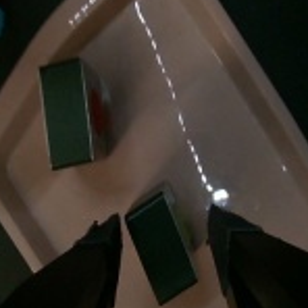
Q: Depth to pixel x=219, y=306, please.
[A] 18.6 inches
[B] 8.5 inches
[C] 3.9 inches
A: B
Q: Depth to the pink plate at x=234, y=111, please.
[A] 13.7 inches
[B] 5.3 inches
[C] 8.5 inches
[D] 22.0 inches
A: C
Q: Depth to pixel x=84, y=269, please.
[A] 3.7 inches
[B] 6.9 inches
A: A
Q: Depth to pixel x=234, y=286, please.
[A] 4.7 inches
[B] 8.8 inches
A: A
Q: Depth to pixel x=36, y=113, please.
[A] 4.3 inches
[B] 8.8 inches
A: B
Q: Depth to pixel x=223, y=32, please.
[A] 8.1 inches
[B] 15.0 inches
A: A
